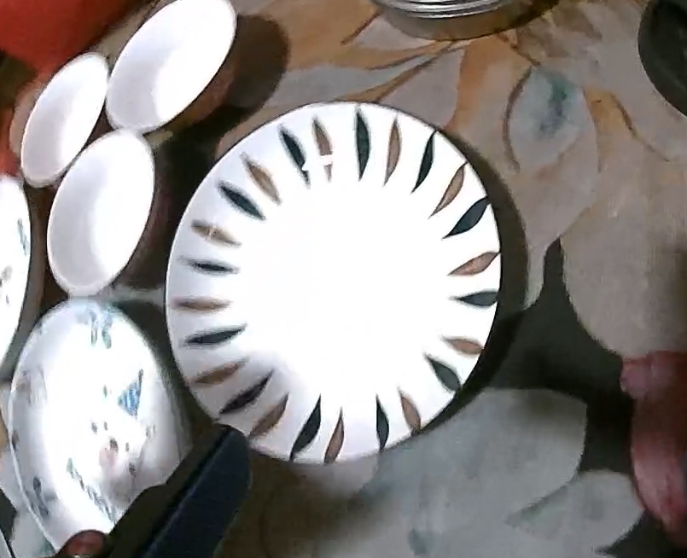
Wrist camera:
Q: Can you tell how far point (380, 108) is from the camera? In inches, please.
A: 11.2 inches
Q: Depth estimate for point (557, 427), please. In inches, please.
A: 9.7 inches
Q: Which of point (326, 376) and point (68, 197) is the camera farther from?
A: Point (68, 197)
